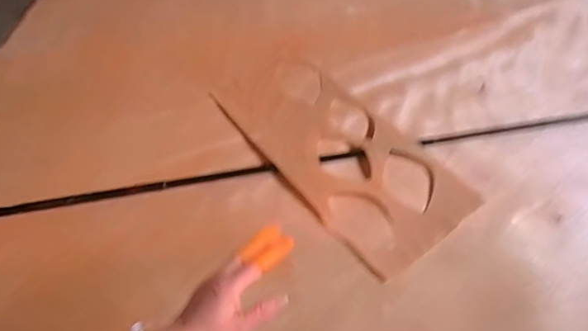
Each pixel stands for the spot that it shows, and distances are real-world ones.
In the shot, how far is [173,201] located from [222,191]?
0.09m

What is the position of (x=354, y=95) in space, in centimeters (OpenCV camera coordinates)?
(13.4, -15.4, 104.0)

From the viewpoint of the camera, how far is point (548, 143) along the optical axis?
0.87 m

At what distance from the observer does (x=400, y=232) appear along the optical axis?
0.80m

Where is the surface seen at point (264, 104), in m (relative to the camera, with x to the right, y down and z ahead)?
(-0.061, -0.134, 1.059)

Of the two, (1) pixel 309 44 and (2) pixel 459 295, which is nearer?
(2) pixel 459 295

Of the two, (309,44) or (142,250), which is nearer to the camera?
(142,250)

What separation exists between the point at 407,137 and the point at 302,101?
24.6cm

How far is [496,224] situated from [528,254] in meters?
0.07

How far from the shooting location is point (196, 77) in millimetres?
1166

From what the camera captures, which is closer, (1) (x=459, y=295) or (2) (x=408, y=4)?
(1) (x=459, y=295)

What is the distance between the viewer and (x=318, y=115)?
3.315 feet

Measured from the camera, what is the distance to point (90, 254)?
88.6 cm

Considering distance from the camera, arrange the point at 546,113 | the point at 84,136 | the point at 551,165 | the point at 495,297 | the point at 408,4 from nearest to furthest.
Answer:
1. the point at 495,297
2. the point at 551,165
3. the point at 546,113
4. the point at 84,136
5. the point at 408,4

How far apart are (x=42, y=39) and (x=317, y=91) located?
99.9 centimetres

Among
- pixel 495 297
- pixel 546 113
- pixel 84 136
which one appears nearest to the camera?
pixel 495 297

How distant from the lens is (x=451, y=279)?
2.407ft

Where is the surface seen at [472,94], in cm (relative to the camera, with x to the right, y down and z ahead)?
(38.3, -15.2, 99.1)

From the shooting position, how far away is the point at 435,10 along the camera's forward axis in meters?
1.24

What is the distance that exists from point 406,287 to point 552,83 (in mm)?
576

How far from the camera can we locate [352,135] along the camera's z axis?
95.3 centimetres

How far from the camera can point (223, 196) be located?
90.6 centimetres

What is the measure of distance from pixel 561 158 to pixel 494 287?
0.30 m
